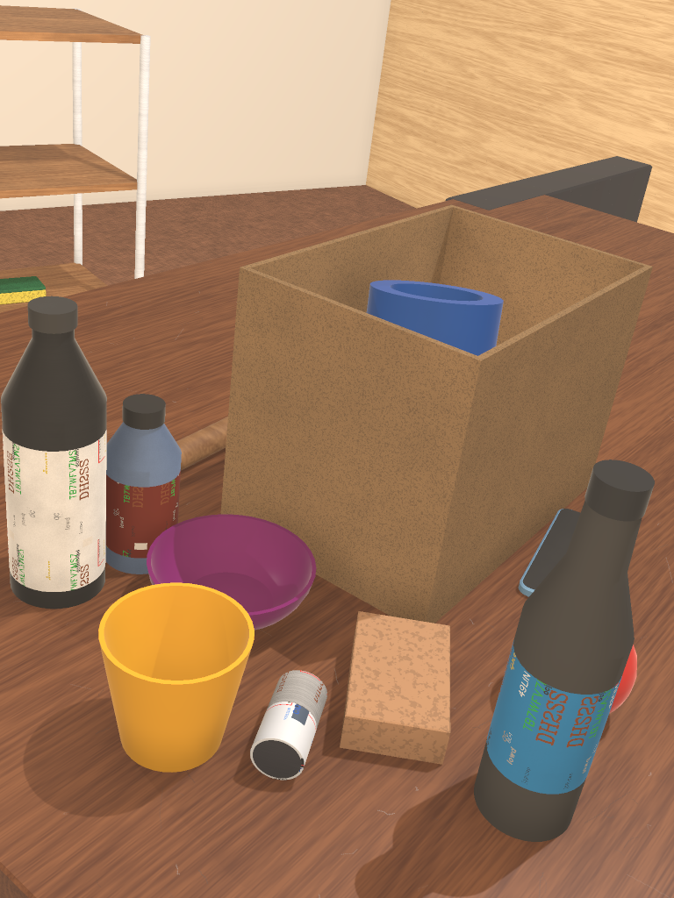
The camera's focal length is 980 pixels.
What is the direct line distance between the box seen at (398, 688) and the bottle seen at (140, 483)?
Answer:
0.23 metres.
I want to know how far the bottle seen at (140, 483) is from the camera.
Answer:
0.70 metres.
Could you estimate how far the box seen at (398, 688) is from the camera?
Answer:
0.62 metres.
What distance is there between point (341, 153) and point (83, 552)?
Answer:
4.58 metres.
